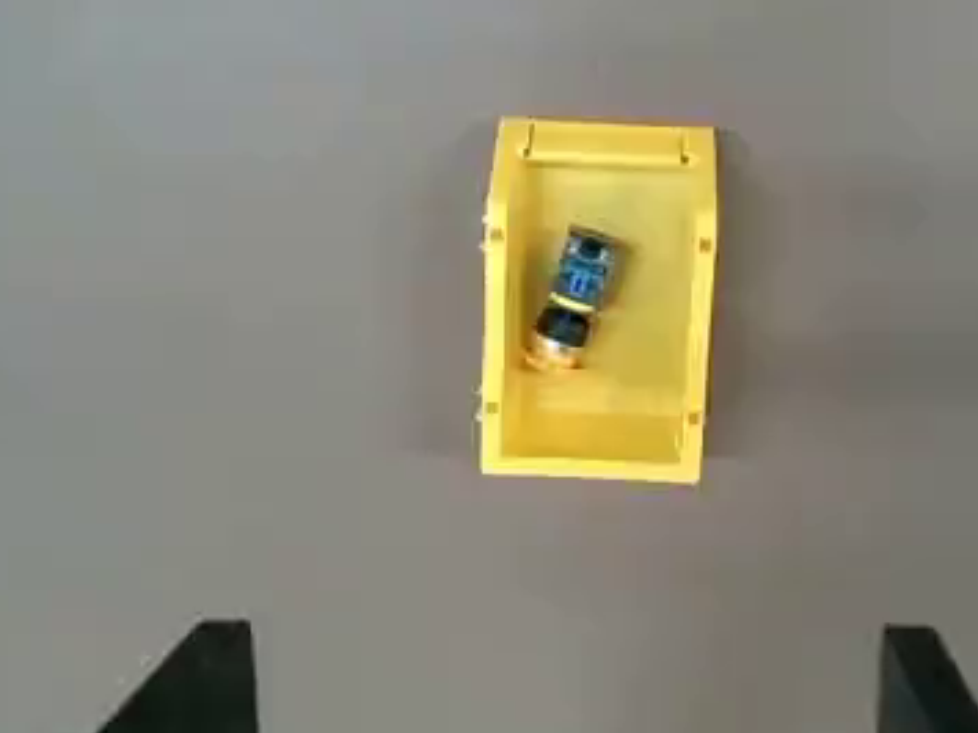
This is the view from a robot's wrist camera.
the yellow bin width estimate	0.113 metres.
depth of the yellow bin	0.608 metres.
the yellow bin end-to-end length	0.183 metres.
